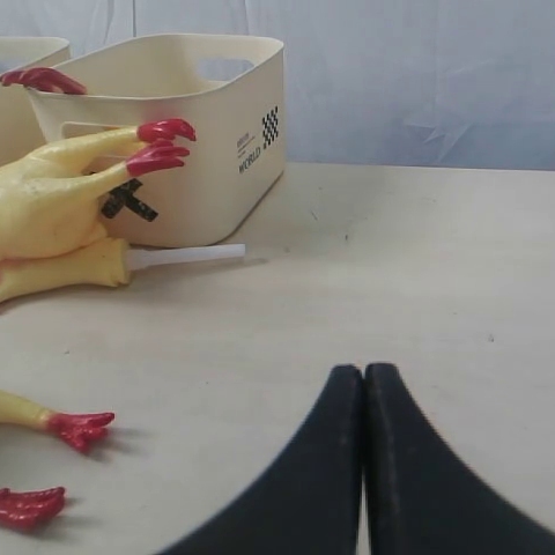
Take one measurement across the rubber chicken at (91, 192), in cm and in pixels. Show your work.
Real size ≈ 11.7 cm
Edge pixels: (82, 137), (106, 284)
Apparent size = √((106 - 82)² + (284 - 137)²) = 149 px
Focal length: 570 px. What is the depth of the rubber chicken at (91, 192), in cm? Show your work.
Depth = focal length × real size / apparent size = 570 × 11.7 / 149 = 44.8 cm
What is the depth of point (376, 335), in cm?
41.5
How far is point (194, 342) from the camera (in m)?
0.411
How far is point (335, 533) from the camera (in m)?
0.062
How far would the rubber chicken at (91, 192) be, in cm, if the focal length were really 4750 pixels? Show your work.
Depth = focal length × real size / apparent size = 4750 × 11.7 / 149 = 373.0 cm
